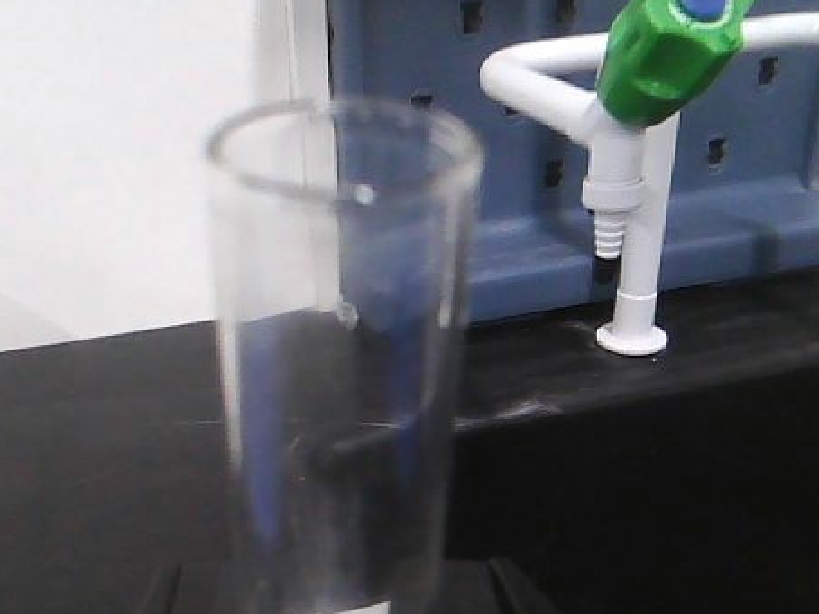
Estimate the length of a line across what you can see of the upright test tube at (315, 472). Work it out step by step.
Real size ~ 2.1 cm
Opposite edges: (230, 472), (448, 472)
Apparent size = 448 - 230 = 218 px
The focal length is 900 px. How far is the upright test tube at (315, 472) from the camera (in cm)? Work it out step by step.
Depth = focal length * real size / apparent size = 900 * 2.1 / 218 = 8.7 cm
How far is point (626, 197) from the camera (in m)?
0.36
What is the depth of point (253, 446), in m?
0.09
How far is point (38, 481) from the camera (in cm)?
48.2
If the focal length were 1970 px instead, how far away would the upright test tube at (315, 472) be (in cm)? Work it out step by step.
Depth = focal length * real size / apparent size = 1970 * 2.1 / 218 = 19.0 cm
